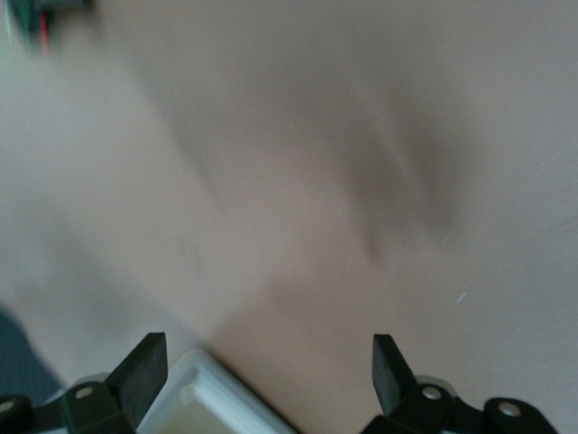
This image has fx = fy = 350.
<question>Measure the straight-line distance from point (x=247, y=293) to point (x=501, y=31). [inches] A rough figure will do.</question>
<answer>It's about 8 inches.</answer>
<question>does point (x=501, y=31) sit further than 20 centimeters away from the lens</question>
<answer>No</answer>
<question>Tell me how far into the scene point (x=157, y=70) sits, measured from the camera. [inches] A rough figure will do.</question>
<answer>Roughly 8 inches from the viewpoint.</answer>
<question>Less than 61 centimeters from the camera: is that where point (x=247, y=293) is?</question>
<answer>Yes</answer>
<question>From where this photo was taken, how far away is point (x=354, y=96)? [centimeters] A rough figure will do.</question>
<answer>Point (x=354, y=96) sits about 15 centimeters away.</answer>
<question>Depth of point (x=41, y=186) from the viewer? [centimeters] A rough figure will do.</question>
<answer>32 centimeters from the camera.</answer>
